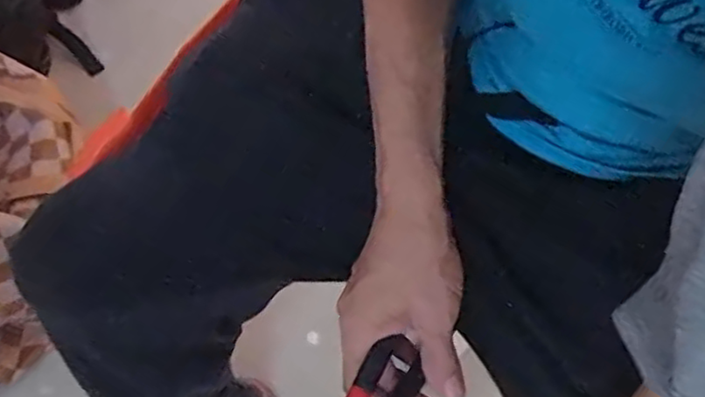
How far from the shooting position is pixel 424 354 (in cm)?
41.4

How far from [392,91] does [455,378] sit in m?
0.18

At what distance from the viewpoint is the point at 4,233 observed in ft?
2.36

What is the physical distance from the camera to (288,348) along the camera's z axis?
0.90 meters

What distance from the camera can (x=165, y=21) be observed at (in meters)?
1.32

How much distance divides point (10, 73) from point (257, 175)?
2.025 feet

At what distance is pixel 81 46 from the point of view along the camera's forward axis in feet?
3.78

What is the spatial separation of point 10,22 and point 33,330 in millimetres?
473

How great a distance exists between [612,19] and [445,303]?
18.1 cm

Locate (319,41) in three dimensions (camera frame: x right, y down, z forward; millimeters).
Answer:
(-26, -124, 533)

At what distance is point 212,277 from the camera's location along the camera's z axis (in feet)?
1.78

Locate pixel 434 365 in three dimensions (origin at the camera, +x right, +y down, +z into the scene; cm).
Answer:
(5.1, 10.5, 41.0)

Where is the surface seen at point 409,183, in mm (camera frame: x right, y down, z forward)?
(33, -8, 388)

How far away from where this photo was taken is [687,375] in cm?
24.8

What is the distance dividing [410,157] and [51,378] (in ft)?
2.40

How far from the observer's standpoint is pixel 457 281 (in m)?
0.40

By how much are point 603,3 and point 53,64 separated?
3.253ft

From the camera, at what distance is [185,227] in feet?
1.68
